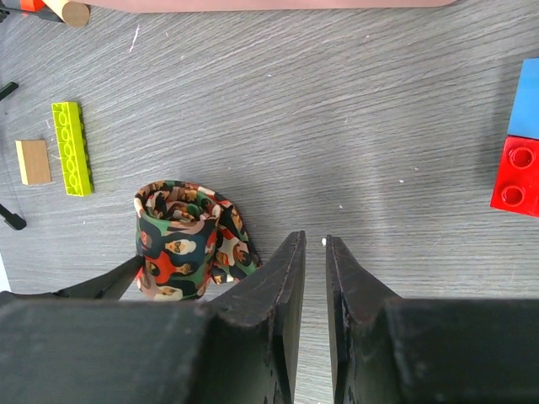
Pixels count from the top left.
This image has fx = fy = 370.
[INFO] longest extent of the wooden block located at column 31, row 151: 50 mm
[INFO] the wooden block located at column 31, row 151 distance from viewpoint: 410 mm
